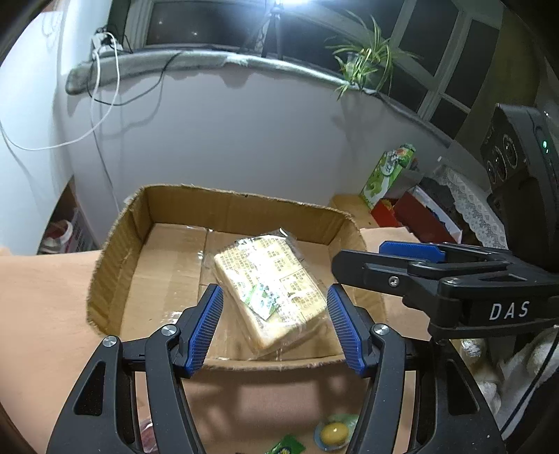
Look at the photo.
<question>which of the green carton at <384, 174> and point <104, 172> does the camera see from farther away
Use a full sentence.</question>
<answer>Between point <104, 172> and the green carton at <384, 174>, the one that lies farther from the camera is the green carton at <384, 174>.</answer>
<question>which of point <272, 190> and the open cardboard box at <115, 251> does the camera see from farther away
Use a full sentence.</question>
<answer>Between the open cardboard box at <115, 251> and point <272, 190>, the one that lies farther from the camera is point <272, 190>.</answer>
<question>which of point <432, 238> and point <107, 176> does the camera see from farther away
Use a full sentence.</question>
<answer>Between point <107, 176> and point <432, 238>, the one that lies farther from the camera is point <432, 238>.</answer>
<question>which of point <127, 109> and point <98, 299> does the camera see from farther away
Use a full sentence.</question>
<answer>Between point <98, 299> and point <127, 109>, the one that lies farther from the camera is point <127, 109>.</answer>
